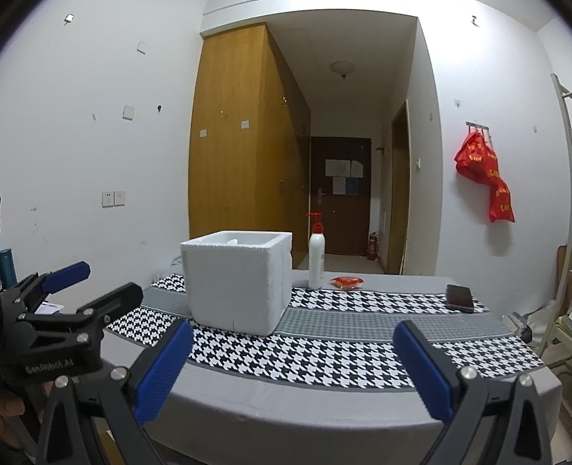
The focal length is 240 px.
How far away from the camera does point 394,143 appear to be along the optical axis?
2663 mm

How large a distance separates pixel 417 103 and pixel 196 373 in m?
2.262

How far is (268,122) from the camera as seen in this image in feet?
6.119

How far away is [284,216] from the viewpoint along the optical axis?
2.587m

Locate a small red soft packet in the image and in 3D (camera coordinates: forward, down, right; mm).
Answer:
(347, 282), at (615, 131, 164)

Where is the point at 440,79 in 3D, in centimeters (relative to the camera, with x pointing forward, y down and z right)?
(115.5, -109.4, 104.6)

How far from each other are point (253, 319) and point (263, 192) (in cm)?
156.8

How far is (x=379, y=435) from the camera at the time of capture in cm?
18.3

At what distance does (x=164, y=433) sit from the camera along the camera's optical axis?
0.235 meters

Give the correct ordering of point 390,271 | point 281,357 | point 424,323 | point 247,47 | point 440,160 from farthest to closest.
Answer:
point 390,271 → point 247,47 → point 440,160 → point 424,323 → point 281,357

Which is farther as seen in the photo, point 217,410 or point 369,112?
point 369,112

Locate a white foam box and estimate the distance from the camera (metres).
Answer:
(237, 281), 0.388 metres

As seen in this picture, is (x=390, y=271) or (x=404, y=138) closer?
(x=404, y=138)

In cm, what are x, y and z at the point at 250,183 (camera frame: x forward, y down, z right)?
(169.7, -35.1, -25.2)

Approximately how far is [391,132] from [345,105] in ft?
4.235

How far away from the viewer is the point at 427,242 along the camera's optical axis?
1.558 metres

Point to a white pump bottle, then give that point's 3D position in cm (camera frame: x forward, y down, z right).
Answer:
(317, 261), at (61.1, 7.5, 8.0)

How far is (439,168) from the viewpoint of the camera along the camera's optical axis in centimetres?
131.9

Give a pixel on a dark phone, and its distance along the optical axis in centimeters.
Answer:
(459,297), 49.0 centimeters

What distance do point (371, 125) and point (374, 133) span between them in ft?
0.506

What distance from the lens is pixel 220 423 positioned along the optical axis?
22.2cm
